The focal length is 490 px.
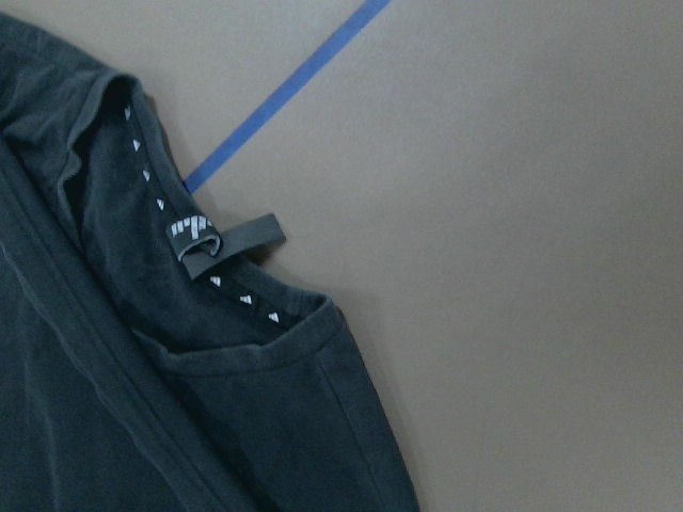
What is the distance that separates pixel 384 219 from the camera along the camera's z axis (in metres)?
0.251

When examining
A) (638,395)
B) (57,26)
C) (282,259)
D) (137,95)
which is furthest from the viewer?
(57,26)

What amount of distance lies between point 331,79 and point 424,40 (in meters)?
0.052

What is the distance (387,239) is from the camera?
25.0 centimetres

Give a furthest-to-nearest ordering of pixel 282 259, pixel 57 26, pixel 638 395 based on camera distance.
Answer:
pixel 57 26, pixel 282 259, pixel 638 395

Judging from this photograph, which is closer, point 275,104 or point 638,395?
point 638,395

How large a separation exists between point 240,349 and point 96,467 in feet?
0.377

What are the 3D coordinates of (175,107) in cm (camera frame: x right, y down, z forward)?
(-9.7, -8.6, 28.6)

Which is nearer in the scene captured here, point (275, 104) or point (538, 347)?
point (538, 347)

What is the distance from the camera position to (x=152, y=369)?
274mm

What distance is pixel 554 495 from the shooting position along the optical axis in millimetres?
223

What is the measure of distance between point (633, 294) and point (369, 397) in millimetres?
128

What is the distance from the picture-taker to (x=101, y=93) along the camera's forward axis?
0.979 feet

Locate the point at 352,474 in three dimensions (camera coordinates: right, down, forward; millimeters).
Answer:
(5, 106, 238)

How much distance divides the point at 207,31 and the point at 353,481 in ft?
0.844

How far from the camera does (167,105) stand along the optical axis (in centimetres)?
28.8

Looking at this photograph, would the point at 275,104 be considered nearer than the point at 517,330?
No

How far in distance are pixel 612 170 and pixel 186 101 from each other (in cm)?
22.7

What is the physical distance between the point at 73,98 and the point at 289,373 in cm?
21.8

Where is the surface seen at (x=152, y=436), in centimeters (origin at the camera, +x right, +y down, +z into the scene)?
(-10.5, 10.1, 27.2)

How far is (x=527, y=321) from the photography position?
231 millimetres

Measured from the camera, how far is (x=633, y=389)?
0.218 metres

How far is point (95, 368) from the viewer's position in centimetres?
28.5
